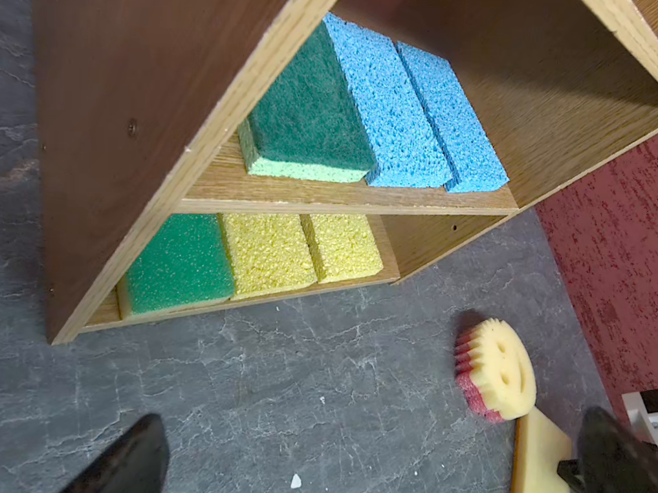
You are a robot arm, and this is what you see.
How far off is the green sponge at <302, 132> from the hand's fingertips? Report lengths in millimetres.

143 mm.

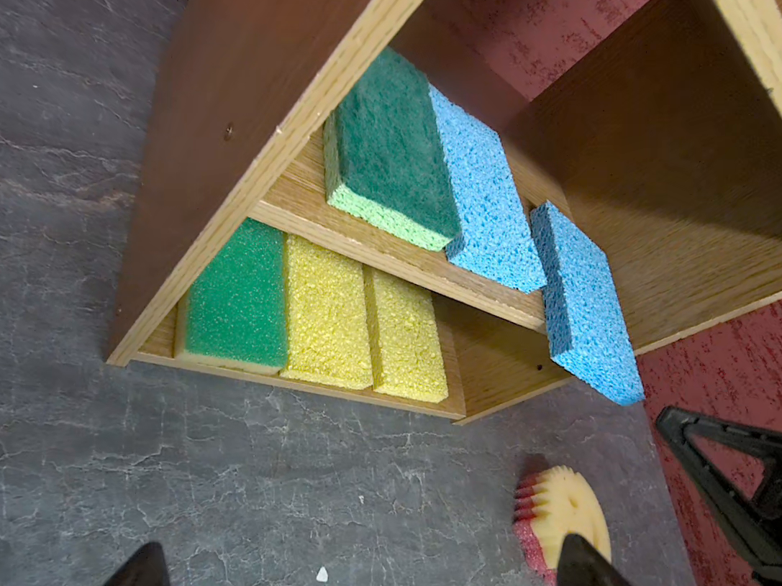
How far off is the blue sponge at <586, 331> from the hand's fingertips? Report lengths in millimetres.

254 mm.

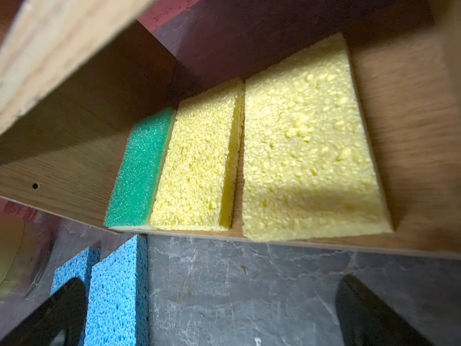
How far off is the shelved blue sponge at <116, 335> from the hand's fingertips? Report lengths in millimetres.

178 mm.

